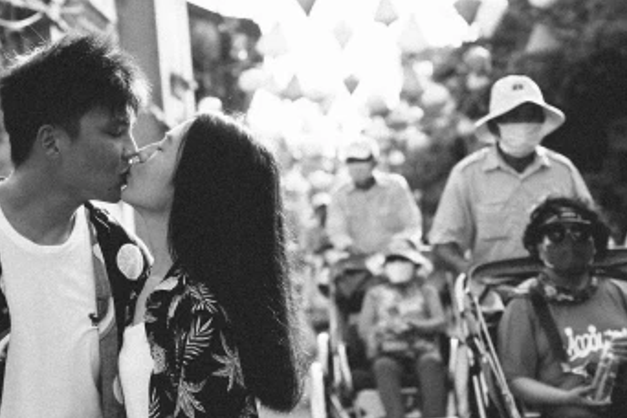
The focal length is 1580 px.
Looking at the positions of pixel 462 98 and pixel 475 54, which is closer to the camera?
pixel 475 54

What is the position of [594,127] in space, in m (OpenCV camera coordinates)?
(5.10, -1.47, 28.92)

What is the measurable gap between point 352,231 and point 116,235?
8.03 metres

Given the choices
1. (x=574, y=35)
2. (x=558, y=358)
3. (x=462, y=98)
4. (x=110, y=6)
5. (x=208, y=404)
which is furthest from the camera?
(x=462, y=98)

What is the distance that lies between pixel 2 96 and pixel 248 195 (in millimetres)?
564

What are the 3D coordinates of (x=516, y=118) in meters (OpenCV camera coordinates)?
(0.91, -0.41, 7.16)

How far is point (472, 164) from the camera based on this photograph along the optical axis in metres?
7.35

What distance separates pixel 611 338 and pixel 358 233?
5607 mm

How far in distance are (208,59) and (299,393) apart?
3439cm

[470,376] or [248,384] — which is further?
[470,376]

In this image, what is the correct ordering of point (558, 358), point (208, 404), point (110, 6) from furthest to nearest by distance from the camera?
point (110, 6)
point (558, 358)
point (208, 404)

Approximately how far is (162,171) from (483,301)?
357 cm

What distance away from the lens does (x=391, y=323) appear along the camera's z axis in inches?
391

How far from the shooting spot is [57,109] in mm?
3027

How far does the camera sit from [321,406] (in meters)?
9.72

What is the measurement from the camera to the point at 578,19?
28.7 m

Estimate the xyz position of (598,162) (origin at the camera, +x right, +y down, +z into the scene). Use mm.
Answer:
(5258, -854, 29386)

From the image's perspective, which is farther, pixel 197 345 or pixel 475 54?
pixel 475 54

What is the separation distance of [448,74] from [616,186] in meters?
7.34

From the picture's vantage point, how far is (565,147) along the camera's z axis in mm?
29605

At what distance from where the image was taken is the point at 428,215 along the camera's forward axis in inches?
1653

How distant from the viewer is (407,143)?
37.3 metres

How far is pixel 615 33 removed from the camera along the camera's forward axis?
27.3 metres
